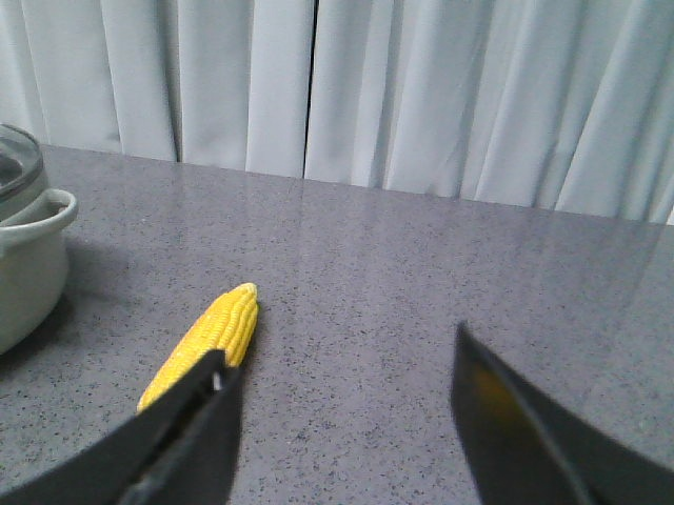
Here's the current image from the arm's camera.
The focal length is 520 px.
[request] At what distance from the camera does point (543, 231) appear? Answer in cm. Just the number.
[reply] 72.9
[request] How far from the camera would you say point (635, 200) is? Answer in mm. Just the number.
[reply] 779
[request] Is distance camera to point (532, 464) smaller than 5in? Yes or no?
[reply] yes
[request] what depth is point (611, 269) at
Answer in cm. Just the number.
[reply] 64.8
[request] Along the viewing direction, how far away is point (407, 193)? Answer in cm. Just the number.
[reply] 80.2
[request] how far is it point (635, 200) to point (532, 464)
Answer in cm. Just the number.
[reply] 83.2
